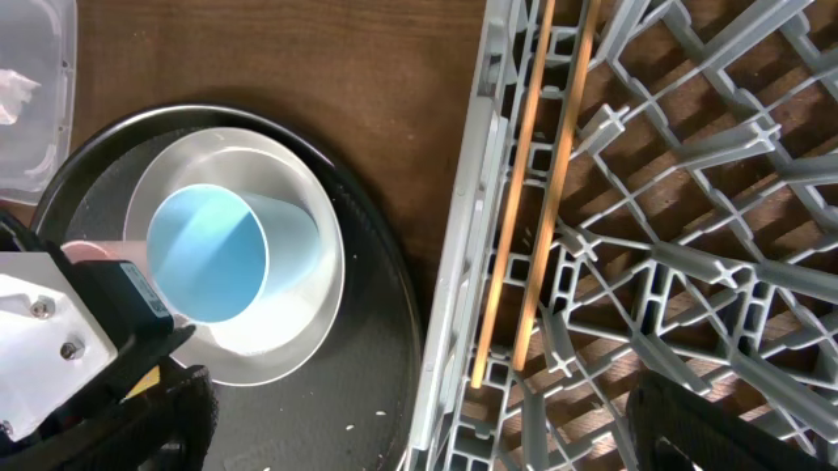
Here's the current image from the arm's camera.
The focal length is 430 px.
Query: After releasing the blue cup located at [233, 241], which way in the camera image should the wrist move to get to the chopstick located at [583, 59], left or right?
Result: right
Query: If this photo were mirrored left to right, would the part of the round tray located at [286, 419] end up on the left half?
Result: no
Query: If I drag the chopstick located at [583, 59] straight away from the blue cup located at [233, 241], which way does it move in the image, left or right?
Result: right
